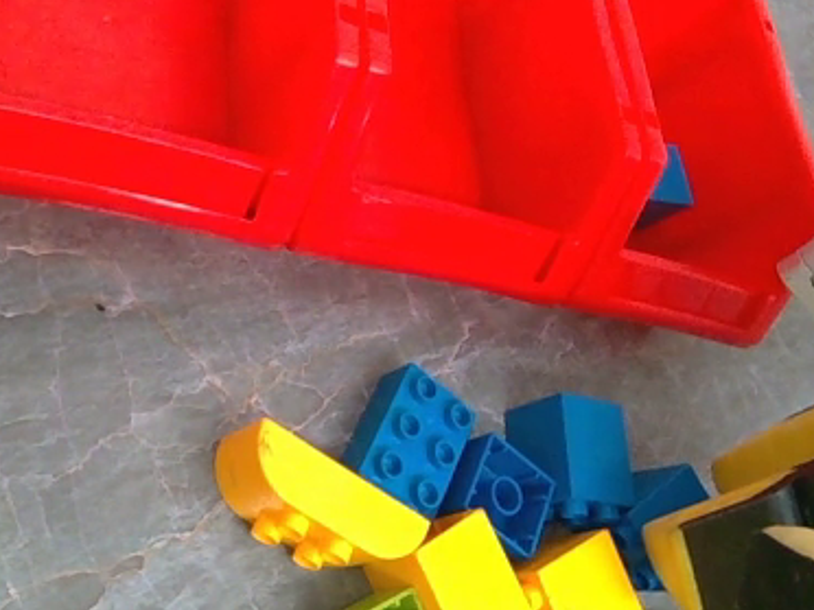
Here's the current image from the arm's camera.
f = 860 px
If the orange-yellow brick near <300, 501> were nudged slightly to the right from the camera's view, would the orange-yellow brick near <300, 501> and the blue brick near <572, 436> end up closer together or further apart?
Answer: closer together
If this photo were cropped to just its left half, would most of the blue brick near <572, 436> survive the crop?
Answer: no
